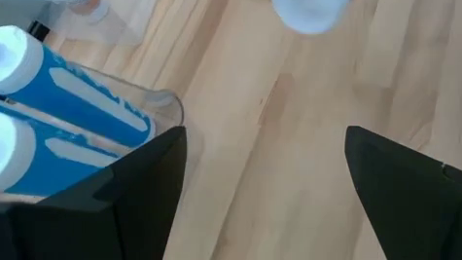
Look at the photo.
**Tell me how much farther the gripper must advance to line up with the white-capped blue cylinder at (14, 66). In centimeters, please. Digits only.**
10.5

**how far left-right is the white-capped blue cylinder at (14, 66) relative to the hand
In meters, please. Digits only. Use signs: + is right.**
-0.163

